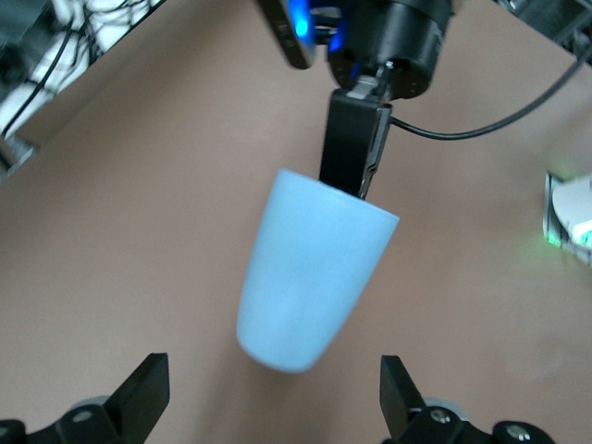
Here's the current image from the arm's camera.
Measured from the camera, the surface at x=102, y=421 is 103 mm away.
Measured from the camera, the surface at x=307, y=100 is 716 mm away.
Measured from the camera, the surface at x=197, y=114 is 627 mm away.
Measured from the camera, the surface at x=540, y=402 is 580 mm away.
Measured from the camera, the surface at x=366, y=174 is 261 mm away.
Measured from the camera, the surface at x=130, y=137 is 573 mm away.
